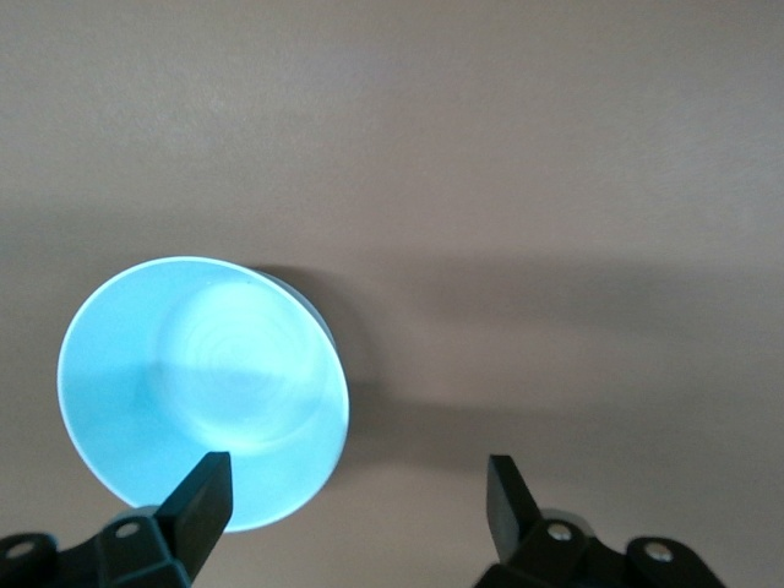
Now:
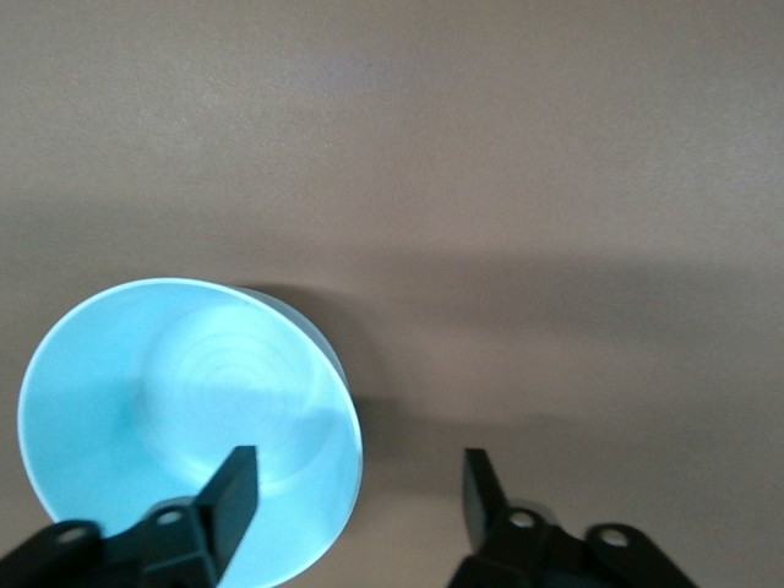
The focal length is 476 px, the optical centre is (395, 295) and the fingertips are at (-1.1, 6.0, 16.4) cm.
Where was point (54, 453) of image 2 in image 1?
[88, 417]
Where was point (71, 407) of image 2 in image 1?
[101, 376]
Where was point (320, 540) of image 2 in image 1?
[300, 495]
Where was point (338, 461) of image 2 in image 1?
[327, 426]
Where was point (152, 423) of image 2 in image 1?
[167, 389]
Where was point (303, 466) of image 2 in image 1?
[297, 427]
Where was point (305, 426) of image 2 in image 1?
[300, 393]
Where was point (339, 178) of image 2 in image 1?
[329, 173]
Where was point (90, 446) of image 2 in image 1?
[116, 411]
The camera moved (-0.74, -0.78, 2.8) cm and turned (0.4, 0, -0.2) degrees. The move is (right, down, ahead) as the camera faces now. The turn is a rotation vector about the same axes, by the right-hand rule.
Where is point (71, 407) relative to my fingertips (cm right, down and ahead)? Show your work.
In image 1: (101, 376)
Lens distortion: small
Corrected for the turn = (101, 376) rotated by (-0.4, 0, 0.2) degrees = (100, 378)
Shift in x = 100 − 71 = 29 px
Pixels from centre = 100 − 395 = -295 px
Depth = (focal length × move right − pixels from centre × move ahead) ÷ shift = (476 × (-0.74) − (-295) × 2.8) ÷ 29 = (-352.24 − (-826)) ÷ 29 = 473.76 ÷ 29 = 16.3 cm
Right of the camera = (x − centre x) × depth ÷ focal length = (71 − 395) × 16.3 ÷ 476 = -11.1 cm
Down from the camera = (y − centre y) × depth ÷ focal length = (407 − 295) × 16.3 ÷ 476 = 3.8 cm
Offset = (right, down, depth) − fingertips = (-11.1, 3.8, 16.3) − (-1.1, 6.0, 16.4) = (-10.0, -2.2, -0.1) cm
Is that point where the fingertips would close? no
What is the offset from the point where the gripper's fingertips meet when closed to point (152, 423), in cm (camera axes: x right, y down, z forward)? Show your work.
In image 1: (167, 389)
Lens distortion: small
Corrected for the turn = (167, 389) rotated by (-0.4, 0, 0.2) degrees = (166, 392)
Shift in y = 392 − 423 = -31 px
Pixels from centre = 392 − 295 = 97 px
Depth = (focal length × move down − pixels from centre × move ahead) ÷ shift = (476 × (-0.78) − 97 × 2.8) ÷ (-31) = (-371.28 − 271.6) ÷ (-31) = -642.88 ÷ (-31) = 20.7 cm
Right of the camera = (x − centre x) × depth ÷ focal length = (152 − 395) × 20.7 ÷ 476 = -10.6 cm
Down from the camera = (y − centre y) × depth ÷ focal length = (423 − 295) × 20.7 ÷ 476 = 5.6 cm
Offset = (right, down, depth) − fingertips = (-10.6, 5.6, 20.7) − (-1.1, 6.0, 16.4) = (-9.5, -0.4, 4.3) cm
Is that point where the fingertips would close? no
